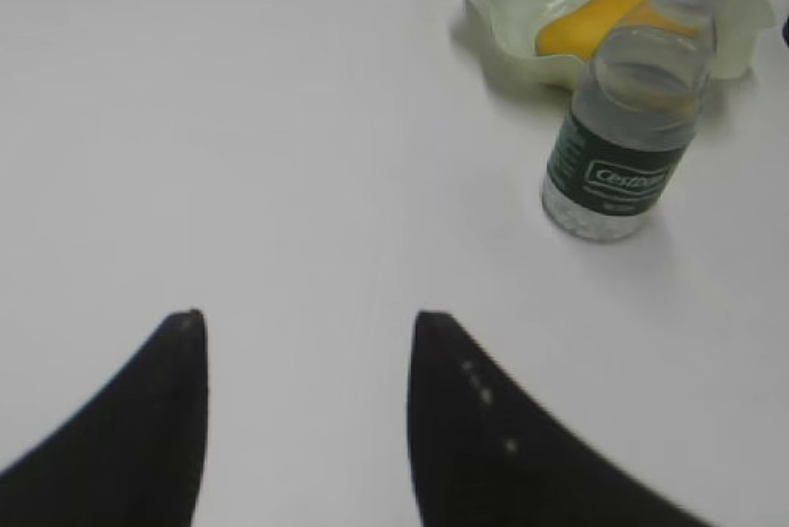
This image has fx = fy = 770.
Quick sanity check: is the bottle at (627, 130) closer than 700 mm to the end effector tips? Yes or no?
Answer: Yes
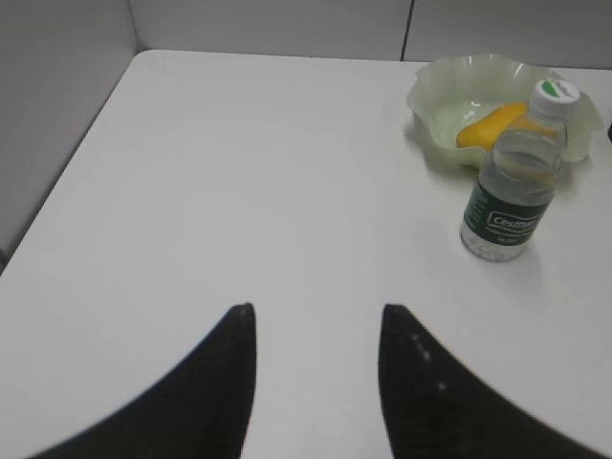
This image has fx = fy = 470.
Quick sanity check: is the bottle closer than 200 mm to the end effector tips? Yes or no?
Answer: No
